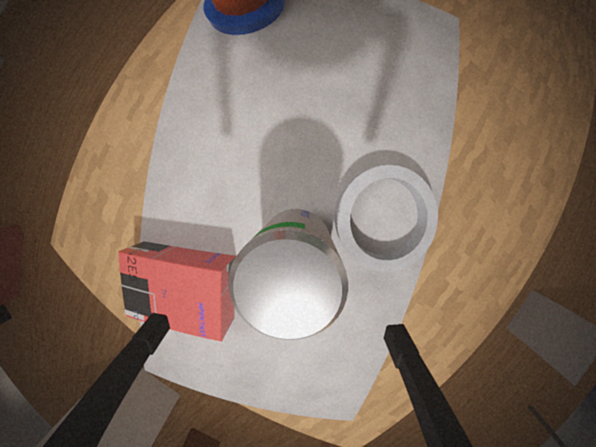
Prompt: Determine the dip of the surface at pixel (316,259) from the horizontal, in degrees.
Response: ~0°

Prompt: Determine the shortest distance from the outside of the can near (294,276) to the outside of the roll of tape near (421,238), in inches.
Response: ~0.3in

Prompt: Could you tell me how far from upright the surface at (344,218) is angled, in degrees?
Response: ~90°

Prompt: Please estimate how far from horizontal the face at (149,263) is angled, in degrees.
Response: ~1°

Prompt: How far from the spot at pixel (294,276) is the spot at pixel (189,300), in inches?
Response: ~5.3in

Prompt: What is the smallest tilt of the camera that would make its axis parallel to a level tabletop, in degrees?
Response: ~81°

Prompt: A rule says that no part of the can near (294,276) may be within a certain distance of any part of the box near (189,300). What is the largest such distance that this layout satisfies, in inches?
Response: ~1.2in

